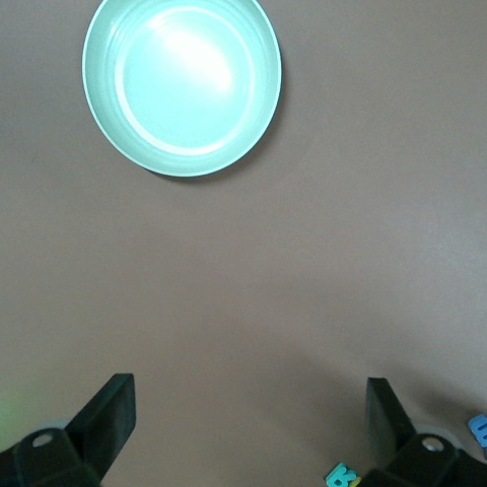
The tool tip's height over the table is 28 cm.
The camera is 43 cm above the table.
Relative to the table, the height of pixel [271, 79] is 2 cm.
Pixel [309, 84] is 0 cm above the table.
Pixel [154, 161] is 2 cm above the table.
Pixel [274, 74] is 2 cm above the table.
